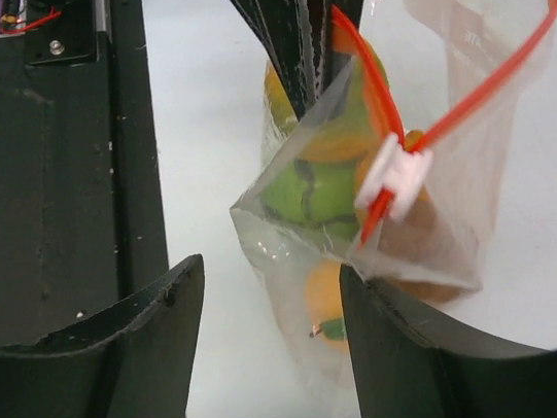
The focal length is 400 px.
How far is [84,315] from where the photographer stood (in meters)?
0.313

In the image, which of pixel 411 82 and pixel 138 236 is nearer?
pixel 138 236

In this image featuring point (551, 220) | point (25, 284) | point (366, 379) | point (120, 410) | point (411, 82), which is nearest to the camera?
point (120, 410)

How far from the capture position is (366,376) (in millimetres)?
112

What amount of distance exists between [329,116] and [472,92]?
35.1 centimetres

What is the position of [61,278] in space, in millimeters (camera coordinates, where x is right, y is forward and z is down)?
(-176, 323, 56)

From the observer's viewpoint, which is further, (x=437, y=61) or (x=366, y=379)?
(x=437, y=61)

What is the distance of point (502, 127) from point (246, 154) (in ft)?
0.845

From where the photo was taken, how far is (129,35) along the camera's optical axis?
1.447ft

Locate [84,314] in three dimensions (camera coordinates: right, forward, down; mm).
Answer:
(-152, 314, 83)

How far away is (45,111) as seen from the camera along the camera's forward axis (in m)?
0.387

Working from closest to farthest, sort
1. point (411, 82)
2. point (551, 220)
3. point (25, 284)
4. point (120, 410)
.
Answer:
point (120, 410), point (25, 284), point (551, 220), point (411, 82)

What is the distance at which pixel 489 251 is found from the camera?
1.158ft

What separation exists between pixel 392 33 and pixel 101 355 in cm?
46.5

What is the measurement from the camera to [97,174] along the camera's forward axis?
14.33 inches

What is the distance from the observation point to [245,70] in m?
0.421

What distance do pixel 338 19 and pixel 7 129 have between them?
0.382 metres

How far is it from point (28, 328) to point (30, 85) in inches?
9.45

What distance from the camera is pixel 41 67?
407 millimetres

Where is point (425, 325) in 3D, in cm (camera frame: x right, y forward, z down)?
(3.1, 8.5, 2.5)

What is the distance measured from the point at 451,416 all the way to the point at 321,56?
94 millimetres

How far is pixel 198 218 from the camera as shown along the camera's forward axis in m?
0.356

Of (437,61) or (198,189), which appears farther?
(437,61)
